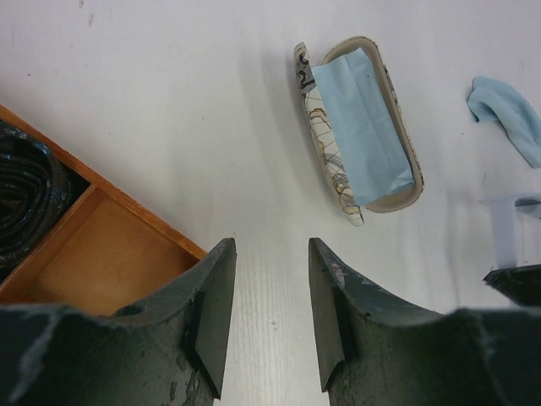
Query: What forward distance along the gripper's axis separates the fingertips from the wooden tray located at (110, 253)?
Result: About 43 mm along the axis.
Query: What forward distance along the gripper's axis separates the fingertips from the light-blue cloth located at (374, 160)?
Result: About 140 mm along the axis.
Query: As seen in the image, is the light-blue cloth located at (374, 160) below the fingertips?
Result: No.
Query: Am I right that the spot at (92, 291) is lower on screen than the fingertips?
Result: Yes.
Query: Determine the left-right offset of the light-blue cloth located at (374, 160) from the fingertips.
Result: Just about 94 mm to the right.
